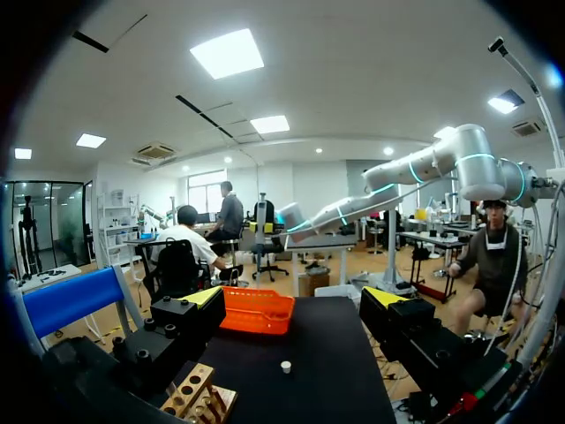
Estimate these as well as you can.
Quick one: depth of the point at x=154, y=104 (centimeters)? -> 160.7 cm.
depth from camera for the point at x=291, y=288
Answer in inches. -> 100.1 in.
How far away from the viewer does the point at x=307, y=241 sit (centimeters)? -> 210.2 cm.
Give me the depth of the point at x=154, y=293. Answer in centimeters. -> 107.7 cm.
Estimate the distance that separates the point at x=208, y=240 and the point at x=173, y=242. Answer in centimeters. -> 141.5 cm.
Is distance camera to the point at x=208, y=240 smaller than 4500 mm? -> Yes.
